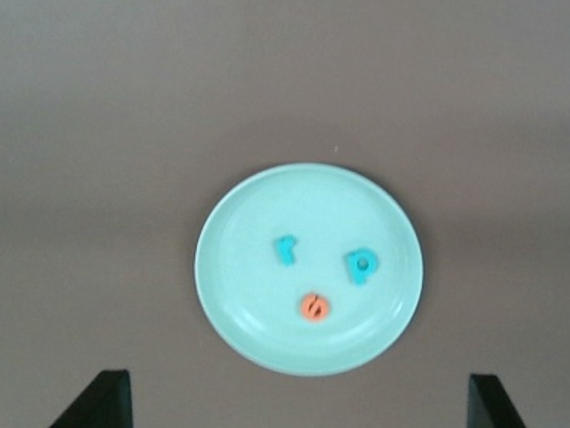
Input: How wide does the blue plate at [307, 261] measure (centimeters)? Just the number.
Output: 19.7
